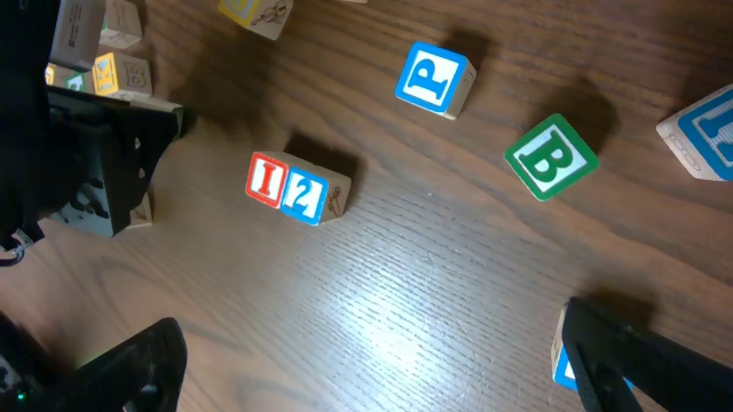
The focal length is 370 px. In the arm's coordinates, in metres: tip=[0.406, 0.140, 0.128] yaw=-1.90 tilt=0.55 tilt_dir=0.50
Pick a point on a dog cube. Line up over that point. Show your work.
Dog cube: pixel (695, 132)
Going straight down, the gripper lands at: (460, 249)
Error right in the picture ≈ 0.096 m
Error up in the picture ≈ 0.060 m
Picture right, in the arm's axes = (cos(yaw), sin(yaw)) = (cos(-1.90), sin(-1.90)) = (-0.323, -0.946)
Picture up, in the arm's axes = (-sin(yaw), cos(yaw)) = (0.946, -0.323)
Move = error right × picture right + error up × picture up = 0.096 × (-0.323, -0.946) + 0.060 × (0.946, -0.323) = (0.026, -0.110) m
Goal = tip + move = (0.406, 0.140) + (0.026, -0.110) = (0.432, 0.030) m
Length of the move = √(0.026² + (-0.110)²) = 0.113 m
Lined up before the move (within 0.02 m)? 0.113 ≥ 0.02, so no
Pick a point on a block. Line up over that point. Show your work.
Block: pixel (551, 158)
Going straight down, the gripper lands at: (460, 249)
Error right in the picture ≈ 0.045 m
Error up in the picture ≈ 0.050 m
Picture right, in the arm's axes = (cos(yaw), sin(yaw)) = (cos(-1.90), sin(-1.90)) = (-0.323, -0.946)
Picture up, in the arm's axes = (-sin(yaw), cos(yaw)) = (0.946, -0.323)
Move = error right × picture right + error up × picture up = 0.045 × (-0.323, -0.946) + 0.050 × (0.946, -0.323) = (0.033, -0.059) m
Goal = tip + move = (0.406, 0.140) + (0.033, -0.059) = (0.439, 0.081) m
Length of the move = √(0.033² + (-0.059)²) = 0.068 m
Lined up before the move (within 0.02 m)? 0.068 ≥ 0.02, so no
